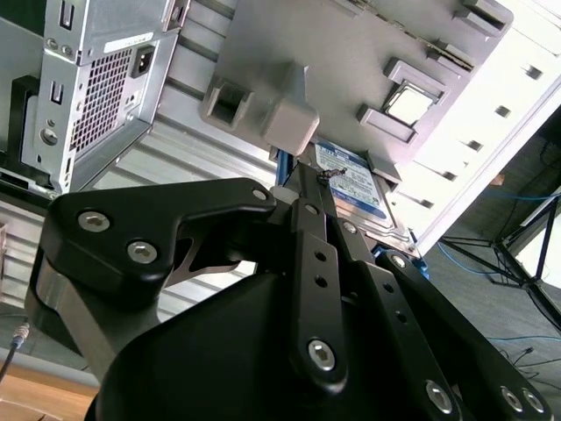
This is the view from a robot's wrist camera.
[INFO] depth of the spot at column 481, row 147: 35.7cm
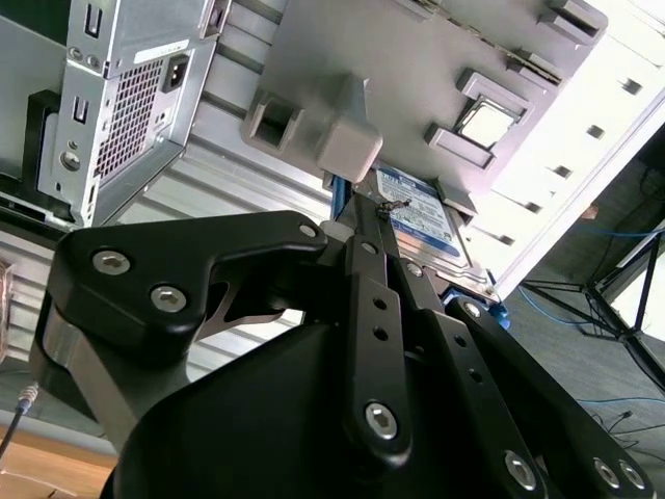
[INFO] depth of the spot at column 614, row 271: 120.1cm
